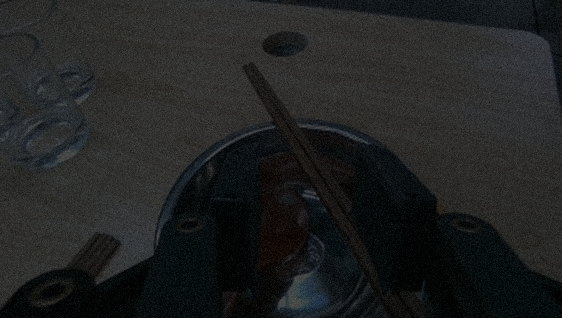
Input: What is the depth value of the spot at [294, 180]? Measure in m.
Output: 0.214
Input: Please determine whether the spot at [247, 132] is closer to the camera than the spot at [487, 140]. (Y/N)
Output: Y.
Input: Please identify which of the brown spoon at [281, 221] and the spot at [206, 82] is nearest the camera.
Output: brown spoon at [281, 221]
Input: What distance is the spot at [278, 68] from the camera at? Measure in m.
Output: 0.329
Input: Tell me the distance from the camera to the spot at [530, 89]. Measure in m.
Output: 0.278
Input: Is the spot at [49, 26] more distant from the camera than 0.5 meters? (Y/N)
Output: N.
